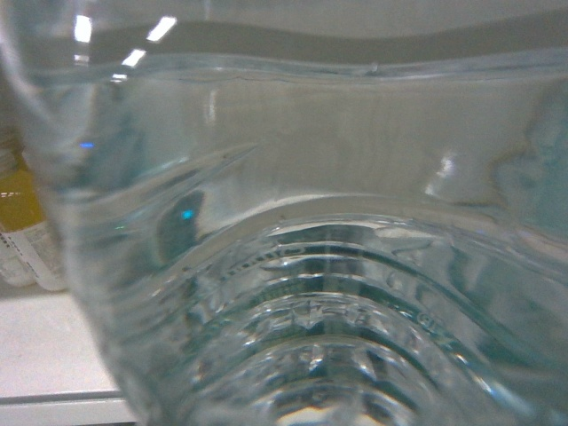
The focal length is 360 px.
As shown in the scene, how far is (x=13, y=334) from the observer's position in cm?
39.0

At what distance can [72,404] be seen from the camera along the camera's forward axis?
31.8cm

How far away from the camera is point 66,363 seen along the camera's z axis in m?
0.343

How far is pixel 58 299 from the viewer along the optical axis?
1.385ft

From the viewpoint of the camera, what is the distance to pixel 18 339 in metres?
0.381

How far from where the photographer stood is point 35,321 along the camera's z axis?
40.0 cm

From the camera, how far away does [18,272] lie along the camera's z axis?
0.397m
